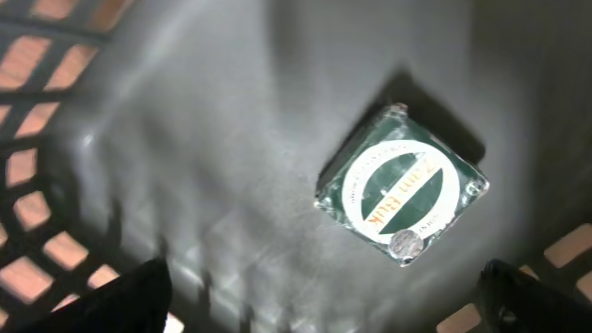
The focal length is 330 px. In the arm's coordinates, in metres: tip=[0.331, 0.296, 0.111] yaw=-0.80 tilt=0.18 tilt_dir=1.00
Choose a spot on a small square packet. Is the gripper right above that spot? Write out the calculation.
Small square packet: at (400, 187)
Going straight down, the gripper lands at: (325, 194)
Gap right in the image ~ 0.037 m
Gap up in the image ~ 0.005 m
Image right, in the arm's axes = (cos(yaw), sin(yaw)) = (cos(-0.80), sin(-0.80)) = (0.697, -0.717)
Image up, in the arm's axes = (-sin(yaw), cos(yaw)) = (0.717, 0.697)
Move = gap right * image right + gap up * image up = 0.037 * (0.697, -0.717) + 0.005 * (0.717, 0.697) = (0.029, -0.023) m
Target = tip + move = (0.331, 0.296) + (0.029, -0.023) = (0.360, 0.273) m
Length of the move = sqrt(0.029**2 + (-0.023)**2) = 0.037 m
Lined up (within 0.02 m)? 0.037 >= 0.02, so no
